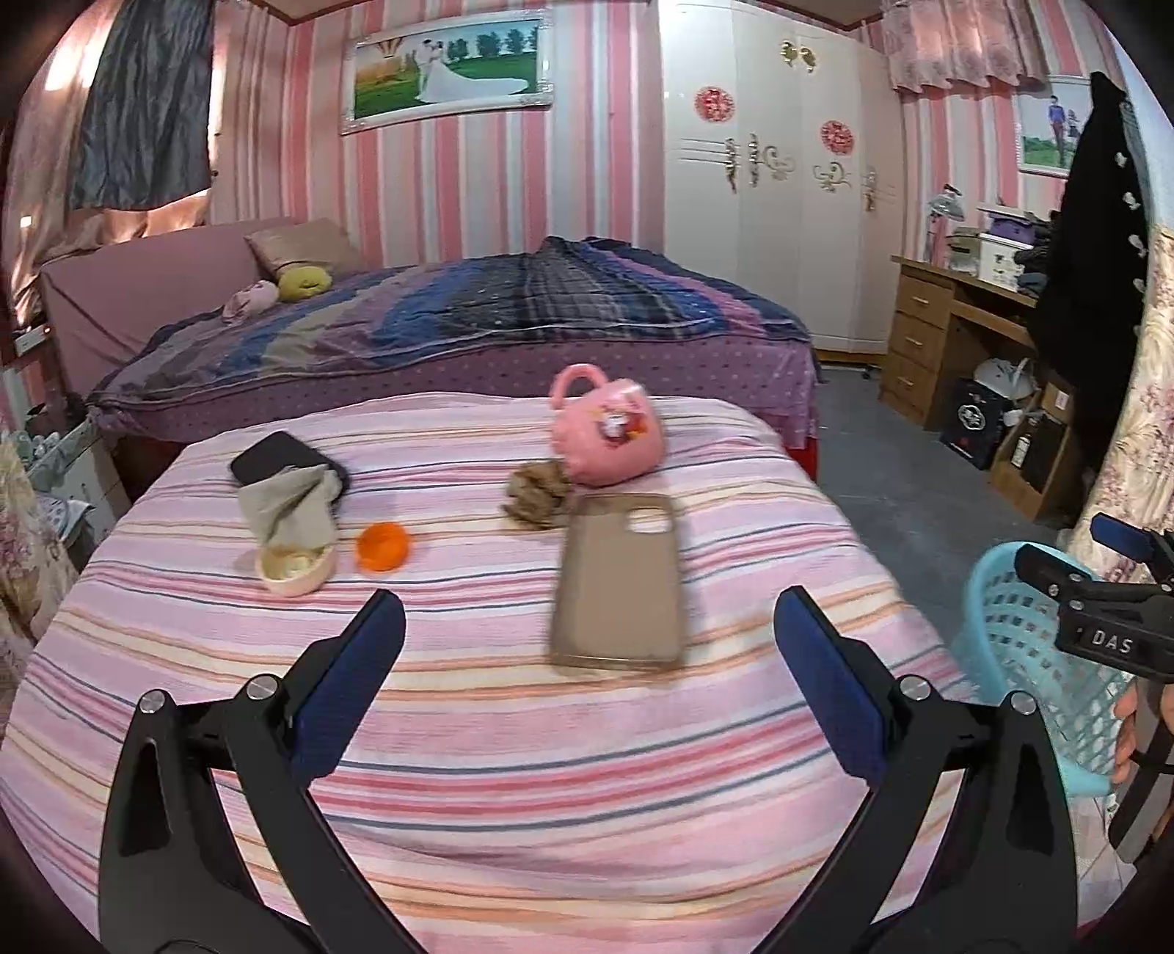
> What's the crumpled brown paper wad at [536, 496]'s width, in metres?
0.043 m.
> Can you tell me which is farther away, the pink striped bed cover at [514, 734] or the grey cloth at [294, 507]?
The grey cloth.
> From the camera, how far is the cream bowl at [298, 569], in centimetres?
26.1 cm.
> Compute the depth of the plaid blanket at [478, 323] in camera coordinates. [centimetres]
89.2 cm.
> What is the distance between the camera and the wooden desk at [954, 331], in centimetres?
139.5 cm.
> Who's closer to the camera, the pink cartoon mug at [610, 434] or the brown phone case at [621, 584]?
The brown phone case.
